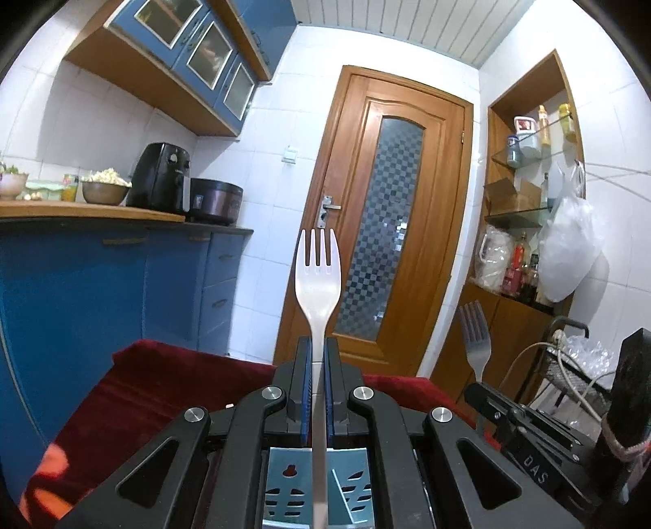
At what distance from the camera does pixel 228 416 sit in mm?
68

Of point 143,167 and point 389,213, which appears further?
point 389,213

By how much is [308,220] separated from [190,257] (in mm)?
675

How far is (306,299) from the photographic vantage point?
124mm

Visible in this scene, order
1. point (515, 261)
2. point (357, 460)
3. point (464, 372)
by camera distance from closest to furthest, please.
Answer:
1. point (357, 460)
2. point (515, 261)
3. point (464, 372)

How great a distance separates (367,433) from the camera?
0.215 feet

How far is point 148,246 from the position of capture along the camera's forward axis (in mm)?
583

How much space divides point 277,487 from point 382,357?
4.433ft

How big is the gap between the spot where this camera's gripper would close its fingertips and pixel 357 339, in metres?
1.309

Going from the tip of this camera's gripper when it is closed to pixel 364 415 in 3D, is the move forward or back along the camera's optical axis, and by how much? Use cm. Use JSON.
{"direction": "back", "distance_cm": 5.8}

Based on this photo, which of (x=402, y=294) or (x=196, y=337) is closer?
(x=196, y=337)

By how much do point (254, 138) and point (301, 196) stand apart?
1.521ft

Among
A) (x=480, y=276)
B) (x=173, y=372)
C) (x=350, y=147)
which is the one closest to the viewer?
(x=173, y=372)

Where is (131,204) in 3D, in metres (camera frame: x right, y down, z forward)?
(-0.735, -0.289, 0.743)

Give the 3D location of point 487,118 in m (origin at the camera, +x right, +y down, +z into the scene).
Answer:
(1.009, -0.964, 1.025)

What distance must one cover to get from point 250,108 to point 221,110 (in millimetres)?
338

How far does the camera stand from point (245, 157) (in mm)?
1283

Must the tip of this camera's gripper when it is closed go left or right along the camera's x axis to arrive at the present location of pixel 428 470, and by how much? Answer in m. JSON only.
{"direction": "right", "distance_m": 0.032}

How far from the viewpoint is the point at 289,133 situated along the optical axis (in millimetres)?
1248

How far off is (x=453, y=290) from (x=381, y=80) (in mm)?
1338

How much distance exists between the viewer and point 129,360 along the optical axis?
284 millimetres

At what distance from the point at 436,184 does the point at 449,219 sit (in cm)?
20.7

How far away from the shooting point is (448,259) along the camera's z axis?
4.179 feet

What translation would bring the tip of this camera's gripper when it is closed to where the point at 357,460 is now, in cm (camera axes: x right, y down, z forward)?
(2.7, 9.5, 1.2)

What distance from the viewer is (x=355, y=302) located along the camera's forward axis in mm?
1364

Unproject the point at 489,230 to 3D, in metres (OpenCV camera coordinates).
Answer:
(0.821, -0.230, 1.003)

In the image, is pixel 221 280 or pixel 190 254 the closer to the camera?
pixel 190 254
